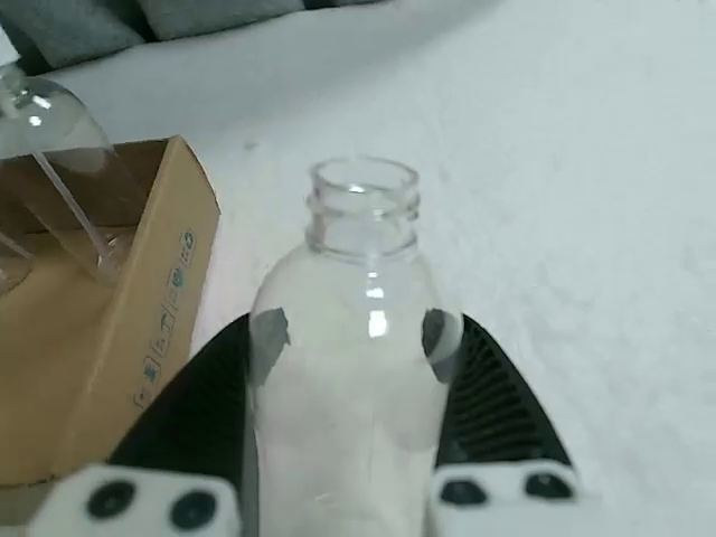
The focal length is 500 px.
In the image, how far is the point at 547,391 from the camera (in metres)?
0.191

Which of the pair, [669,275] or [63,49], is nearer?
[669,275]

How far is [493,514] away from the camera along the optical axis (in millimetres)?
73

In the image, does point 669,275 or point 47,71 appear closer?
point 669,275

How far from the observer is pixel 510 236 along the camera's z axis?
9.49 inches

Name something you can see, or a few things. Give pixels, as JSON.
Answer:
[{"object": "clear bottle", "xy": [360, 241]}]

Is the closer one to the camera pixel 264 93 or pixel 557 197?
pixel 557 197

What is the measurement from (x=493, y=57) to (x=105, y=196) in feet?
0.854

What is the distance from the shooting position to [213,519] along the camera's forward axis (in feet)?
0.233

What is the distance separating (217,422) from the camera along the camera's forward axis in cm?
9.4

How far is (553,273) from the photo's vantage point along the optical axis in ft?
0.735

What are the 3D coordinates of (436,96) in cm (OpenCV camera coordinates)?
(4.3, -11.0, 32.3)

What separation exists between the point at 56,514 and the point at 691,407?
19.4 cm

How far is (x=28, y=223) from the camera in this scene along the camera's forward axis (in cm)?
27.5

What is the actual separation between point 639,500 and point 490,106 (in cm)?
22.7

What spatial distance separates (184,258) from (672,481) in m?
0.200

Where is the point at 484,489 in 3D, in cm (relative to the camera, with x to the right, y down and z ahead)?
(1.8, 3.4, 7.8)

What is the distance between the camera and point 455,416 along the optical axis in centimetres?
9.9
